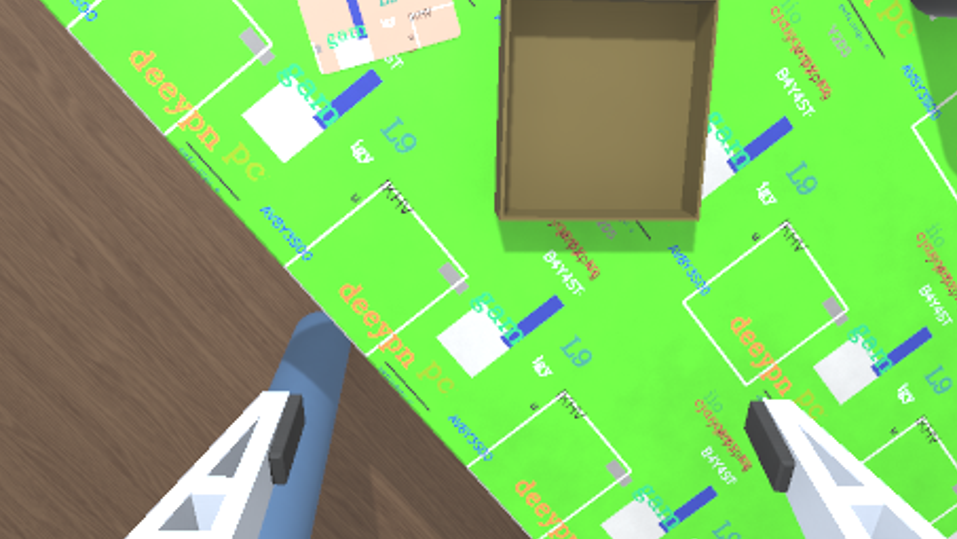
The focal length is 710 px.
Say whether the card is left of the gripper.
yes
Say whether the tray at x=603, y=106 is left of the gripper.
no
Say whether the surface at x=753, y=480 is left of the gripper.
no
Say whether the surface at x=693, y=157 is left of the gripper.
no
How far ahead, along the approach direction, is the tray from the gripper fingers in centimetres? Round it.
32cm
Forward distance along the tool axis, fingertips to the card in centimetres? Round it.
32cm
